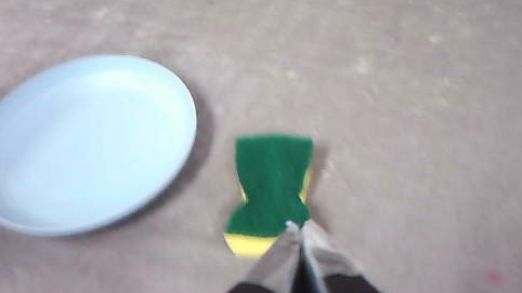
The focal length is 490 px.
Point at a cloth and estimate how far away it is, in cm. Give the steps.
Location: (270, 181)
Endpoints: (241, 193), (307, 199)
Apparent size = sqrt((307 - 241)^2 + (199 - 193)^2) = 66 px
Actual size: about 5.5 cm
Distance from the camera = focal length * actual size / apparent size = 490 * 5.5 / 66 = 40.8 cm
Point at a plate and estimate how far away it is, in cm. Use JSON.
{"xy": [82, 142], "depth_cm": 45.6}
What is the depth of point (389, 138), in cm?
45.3
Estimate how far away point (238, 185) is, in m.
0.430
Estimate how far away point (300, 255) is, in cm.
11.0
